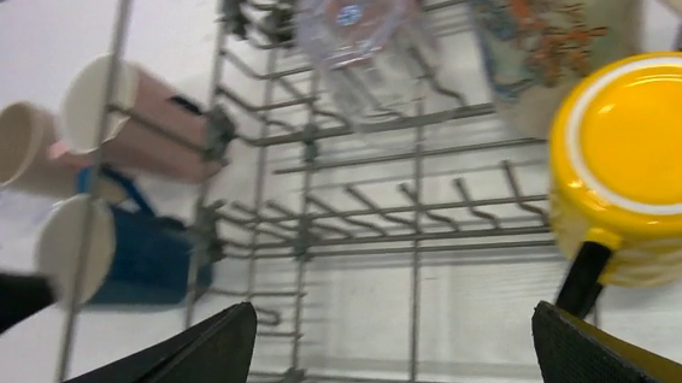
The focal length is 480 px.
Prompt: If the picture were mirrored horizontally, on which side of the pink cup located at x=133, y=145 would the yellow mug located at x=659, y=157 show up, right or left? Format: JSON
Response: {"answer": "left"}

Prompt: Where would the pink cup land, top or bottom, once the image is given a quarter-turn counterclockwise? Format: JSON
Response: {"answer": "bottom"}

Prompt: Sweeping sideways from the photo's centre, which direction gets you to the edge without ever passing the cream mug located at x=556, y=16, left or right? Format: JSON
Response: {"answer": "left"}

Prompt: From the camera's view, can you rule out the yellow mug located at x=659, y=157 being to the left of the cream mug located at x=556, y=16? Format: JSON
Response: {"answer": "yes"}

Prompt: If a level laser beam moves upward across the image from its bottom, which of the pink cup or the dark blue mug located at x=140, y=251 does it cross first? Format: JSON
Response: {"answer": "the dark blue mug"}

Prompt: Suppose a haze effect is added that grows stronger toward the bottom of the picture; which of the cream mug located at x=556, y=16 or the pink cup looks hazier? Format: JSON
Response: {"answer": "the pink cup"}

